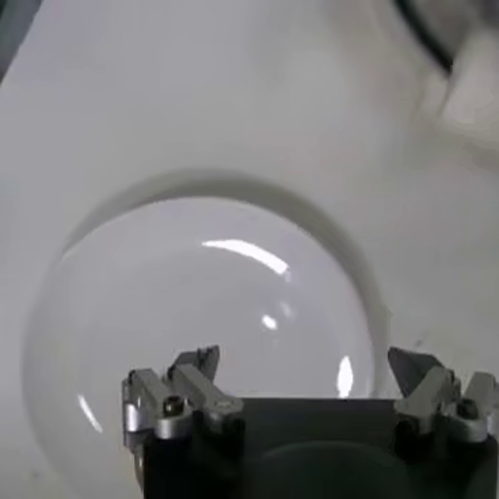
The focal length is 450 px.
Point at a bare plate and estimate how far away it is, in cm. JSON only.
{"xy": [198, 298], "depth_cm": 42.0}
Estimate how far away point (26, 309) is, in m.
0.401
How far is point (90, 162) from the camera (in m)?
0.397
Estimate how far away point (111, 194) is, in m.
0.403
